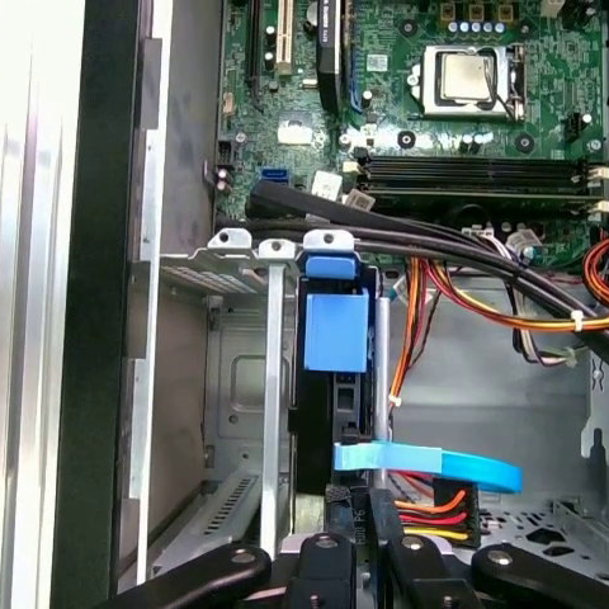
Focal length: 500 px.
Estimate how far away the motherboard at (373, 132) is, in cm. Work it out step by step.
Physical span ≈ 24.6 cm
Edge pixels: (218, 132), (604, 132)
Span in pixels = 604 − 218 = 386 px
Distance = focal length × physical span / span in pixels = 500 × 24.6 / 386 = 31.9 cm
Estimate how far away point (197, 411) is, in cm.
30.0
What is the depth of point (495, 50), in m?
0.316
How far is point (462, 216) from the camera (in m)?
0.291
